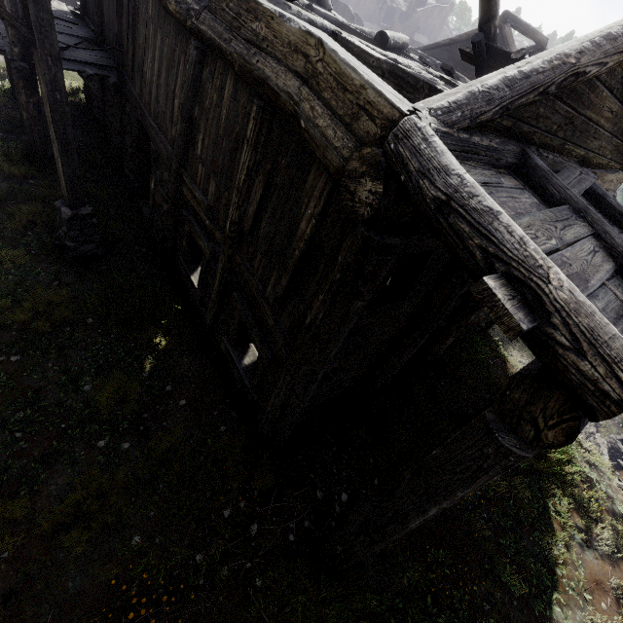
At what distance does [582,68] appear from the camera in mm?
2965

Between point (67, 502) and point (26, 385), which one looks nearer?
point (67, 502)

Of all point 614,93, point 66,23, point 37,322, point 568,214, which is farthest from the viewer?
point 66,23

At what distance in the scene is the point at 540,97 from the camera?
2.99 meters

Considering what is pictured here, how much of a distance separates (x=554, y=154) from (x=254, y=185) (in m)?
4.26

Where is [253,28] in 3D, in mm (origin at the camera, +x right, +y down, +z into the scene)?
(-716, -3495, 3850)

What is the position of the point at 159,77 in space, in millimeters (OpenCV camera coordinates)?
(-3200, -4917, 6543)

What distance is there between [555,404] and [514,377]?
0.96 ft

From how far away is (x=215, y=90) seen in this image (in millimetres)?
4855

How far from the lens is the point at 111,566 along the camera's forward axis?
157 inches

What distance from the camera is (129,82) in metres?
8.00

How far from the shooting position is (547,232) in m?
2.82

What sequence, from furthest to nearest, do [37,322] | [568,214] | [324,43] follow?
[37,322], [568,214], [324,43]

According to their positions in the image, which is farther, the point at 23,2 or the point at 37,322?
the point at 37,322

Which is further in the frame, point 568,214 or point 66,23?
point 66,23

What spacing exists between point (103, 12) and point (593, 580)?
1787cm

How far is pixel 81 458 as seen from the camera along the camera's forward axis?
4656 millimetres

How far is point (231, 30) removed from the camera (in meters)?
4.23

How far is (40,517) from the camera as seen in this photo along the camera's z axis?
3943mm

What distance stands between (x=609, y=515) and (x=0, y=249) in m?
14.7

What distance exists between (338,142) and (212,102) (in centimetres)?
317

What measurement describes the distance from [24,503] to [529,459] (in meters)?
9.62

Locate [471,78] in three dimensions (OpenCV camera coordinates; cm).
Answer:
(866, -1261, 1684)
